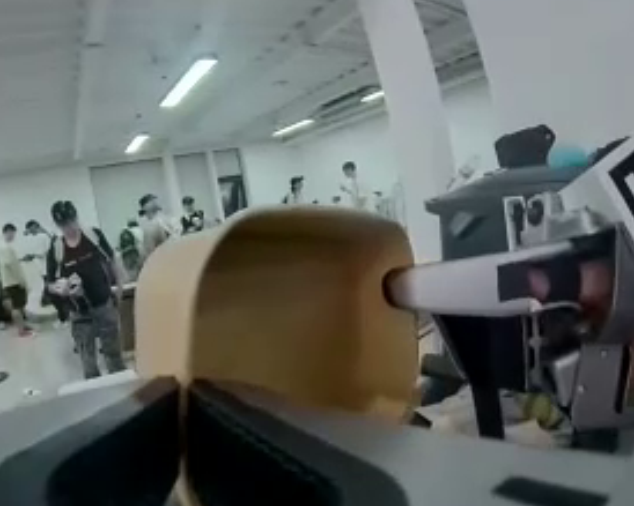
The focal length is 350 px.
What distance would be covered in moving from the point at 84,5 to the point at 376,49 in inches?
71.36

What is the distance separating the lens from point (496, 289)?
180mm

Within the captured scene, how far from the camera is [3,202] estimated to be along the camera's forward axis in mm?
3421

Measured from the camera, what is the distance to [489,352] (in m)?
0.220

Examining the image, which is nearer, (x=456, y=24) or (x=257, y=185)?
(x=456, y=24)

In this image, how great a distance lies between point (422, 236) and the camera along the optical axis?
2049mm

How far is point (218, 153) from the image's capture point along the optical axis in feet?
14.784

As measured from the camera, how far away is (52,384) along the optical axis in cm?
248.1

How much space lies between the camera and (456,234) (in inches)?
55.42

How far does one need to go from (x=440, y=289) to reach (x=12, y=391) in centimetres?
365.5

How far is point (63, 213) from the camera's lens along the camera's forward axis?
1971mm

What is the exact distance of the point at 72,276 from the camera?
6.428ft

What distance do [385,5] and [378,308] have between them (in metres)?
2.127

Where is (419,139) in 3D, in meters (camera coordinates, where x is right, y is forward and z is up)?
(0.574, 1.921, 0.589)

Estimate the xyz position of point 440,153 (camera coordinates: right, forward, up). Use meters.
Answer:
(0.682, 1.932, 0.512)

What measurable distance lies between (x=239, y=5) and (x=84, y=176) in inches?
130.43

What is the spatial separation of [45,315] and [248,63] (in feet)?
15.081

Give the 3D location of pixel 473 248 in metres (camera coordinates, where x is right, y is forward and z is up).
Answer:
(0.586, 1.376, 0.010)
